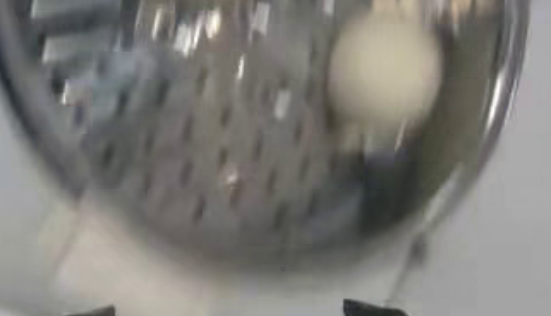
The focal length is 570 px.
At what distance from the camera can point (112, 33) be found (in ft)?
0.98

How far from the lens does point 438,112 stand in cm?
36.2

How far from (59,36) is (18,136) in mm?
156

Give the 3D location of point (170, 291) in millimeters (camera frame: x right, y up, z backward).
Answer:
(-89, -112, -467)

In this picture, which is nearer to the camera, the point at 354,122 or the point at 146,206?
the point at 146,206

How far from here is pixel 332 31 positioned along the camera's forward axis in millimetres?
369

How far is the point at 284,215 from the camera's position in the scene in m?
0.35

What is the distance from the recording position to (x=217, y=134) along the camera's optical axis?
0.33m

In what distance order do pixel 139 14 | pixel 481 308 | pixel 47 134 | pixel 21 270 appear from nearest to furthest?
1. pixel 47 134
2. pixel 139 14
3. pixel 21 270
4. pixel 481 308

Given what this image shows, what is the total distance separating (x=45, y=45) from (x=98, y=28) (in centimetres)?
3.0

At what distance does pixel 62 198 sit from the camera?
0.42 meters

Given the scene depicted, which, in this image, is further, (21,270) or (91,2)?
(21,270)

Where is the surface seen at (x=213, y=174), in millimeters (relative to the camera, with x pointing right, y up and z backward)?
(-37, -10, -333)

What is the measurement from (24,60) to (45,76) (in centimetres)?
1.3

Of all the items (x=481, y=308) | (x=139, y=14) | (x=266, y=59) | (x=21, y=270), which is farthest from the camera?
(x=481, y=308)

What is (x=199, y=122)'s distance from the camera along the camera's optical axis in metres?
0.33

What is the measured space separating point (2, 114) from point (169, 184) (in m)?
0.17

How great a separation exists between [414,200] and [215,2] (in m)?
0.16

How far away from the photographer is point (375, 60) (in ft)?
1.17

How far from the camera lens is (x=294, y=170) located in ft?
1.17

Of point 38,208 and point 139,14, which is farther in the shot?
point 38,208

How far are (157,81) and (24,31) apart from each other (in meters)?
0.07

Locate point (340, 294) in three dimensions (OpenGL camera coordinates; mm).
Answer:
(61, -132, -550)
